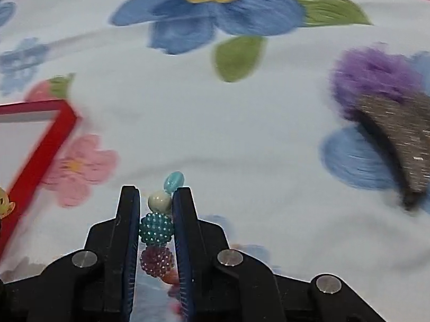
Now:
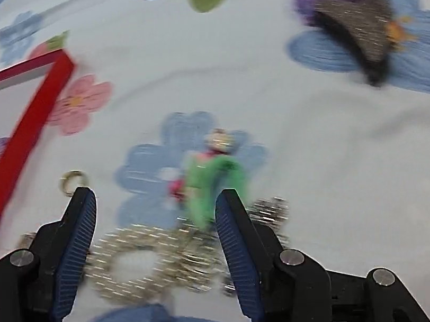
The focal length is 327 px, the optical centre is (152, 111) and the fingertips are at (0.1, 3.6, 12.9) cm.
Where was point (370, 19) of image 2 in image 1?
[416, 132]
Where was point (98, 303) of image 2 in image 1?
out of view
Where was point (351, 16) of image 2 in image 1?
[396, 126]
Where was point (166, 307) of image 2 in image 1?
out of view
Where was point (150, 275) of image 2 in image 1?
out of view
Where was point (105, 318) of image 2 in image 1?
out of view
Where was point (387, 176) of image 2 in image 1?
[402, 317]
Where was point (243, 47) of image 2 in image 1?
[270, 139]
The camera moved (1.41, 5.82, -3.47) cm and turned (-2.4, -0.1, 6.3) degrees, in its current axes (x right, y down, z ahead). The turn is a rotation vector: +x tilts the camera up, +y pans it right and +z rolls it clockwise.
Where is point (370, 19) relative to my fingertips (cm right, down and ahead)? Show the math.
In image 1: (416, 132)
Lens distortion: too large to triangulate
Depth ≈ 19.8 cm
Right of the camera ≈ 16.3 cm
Down from the camera ≈ -6.9 cm
Offset = (right, down, depth) - fingertips = (16.3, -6.9, 19.8) - (0.1, 3.6, 12.9) = (16.2, -10.5, 6.9) cm
Is that point where the fingertips would close? no
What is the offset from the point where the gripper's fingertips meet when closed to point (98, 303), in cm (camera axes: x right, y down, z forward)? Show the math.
In image 1: out of view, so can't triangulate
Depth ≈ 18.0 cm
Right of the camera ≈ -3.4 cm
Down from the camera ≈ 12.2 cm
Offset = (right, down, depth) - fingertips = (-3.4, 12.2, 18.0) - (0.1, 3.6, 12.9) = (-3.5, 8.6, 5.1) cm
Is that point where the fingertips would close? no
